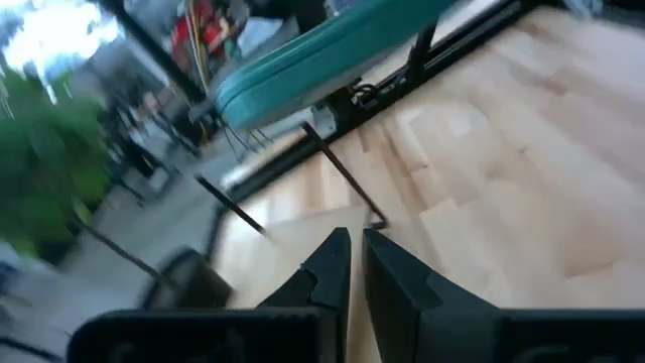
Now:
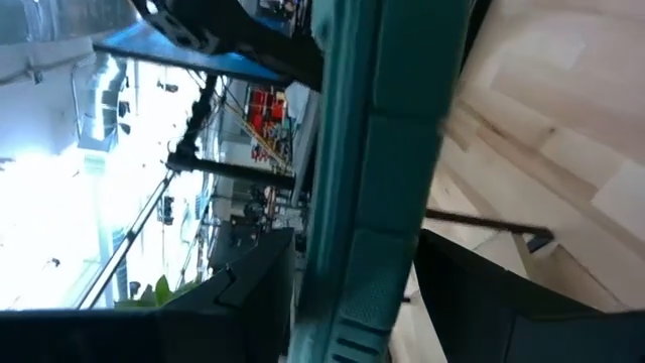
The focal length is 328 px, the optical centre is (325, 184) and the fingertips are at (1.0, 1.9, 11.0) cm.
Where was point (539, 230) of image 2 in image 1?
[383, 218]
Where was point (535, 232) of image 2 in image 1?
[381, 218]
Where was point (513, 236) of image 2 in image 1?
[368, 210]
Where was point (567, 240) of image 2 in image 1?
[394, 231]
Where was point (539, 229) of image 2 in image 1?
[383, 216]
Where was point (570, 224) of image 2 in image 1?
[401, 222]
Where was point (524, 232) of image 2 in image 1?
[375, 213]
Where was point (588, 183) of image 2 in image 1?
[424, 203]
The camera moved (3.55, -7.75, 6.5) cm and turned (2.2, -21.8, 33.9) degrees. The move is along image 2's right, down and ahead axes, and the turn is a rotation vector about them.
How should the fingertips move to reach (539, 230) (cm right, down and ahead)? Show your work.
In image 1: (383, 218)
Lens distortion: small
Corrected for the turn = (383, 218) rotated by (-2.2, 21.8, -33.9) degrees = (536, 152)
Shift in y = 152 - 230 = -78 px
Pixels from centre = 152 - 184 = -32 px
Depth = (focal length * move down - pixels from centre * move ahead) / shift = (328 * (-7.75) - (-32) * 6.5) / (-78) = (-2542 - (-208)) / (-78) = -2334 / (-78) = 29.9 cm
Right of the camera ~ 19.8 cm
Down from the camera ~ 4.2 cm
From the fingertips = (right, down, depth) - fingertips = (19.8, 4.2, 29.9) - (1.0, 1.9, 11.0) = (18.8, 2.3, 18.9) cm
Would the fingertips close on that exact spot? no
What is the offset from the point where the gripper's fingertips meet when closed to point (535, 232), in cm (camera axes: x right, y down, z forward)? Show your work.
In image 1: (381, 218)
Lens distortion: small
Corrected for the turn = (381, 218) rotated by (-2.2, 21.8, -33.9) degrees = (534, 153)
Shift in y = 153 - 232 = -79 px
Pixels from centre = 153 - 184 = -31 px
Depth = (focal length * move down - pixels from centre * move ahead) / shift = (328 * (-7.75) - (-31) * 6.5) / (-79) = (-2542 - (-201.5)) / (-79) = -2340.5 / (-79) = 29.6 cm
Right of the camera ~ 19.2 cm
Down from the camera ~ 4.4 cm
From the fingertips = (right, down, depth) - fingertips = (19.2, 4.4, 29.6) - (1.0, 1.9, 11.0) = (18.2, 2.5, 18.6) cm
Would the fingertips close on that exact spot? no
